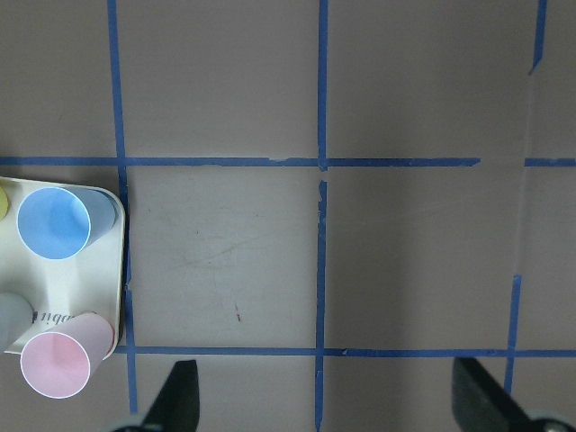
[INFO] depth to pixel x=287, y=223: 19.8 inches.
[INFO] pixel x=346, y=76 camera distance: 18.8 inches.
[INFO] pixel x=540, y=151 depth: 19.2 inches.
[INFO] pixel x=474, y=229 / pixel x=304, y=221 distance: 8.1 inches.
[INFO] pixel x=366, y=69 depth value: 18.8 inches.
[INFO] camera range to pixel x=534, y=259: 20.0 inches.
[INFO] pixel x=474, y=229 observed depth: 19.8 inches.
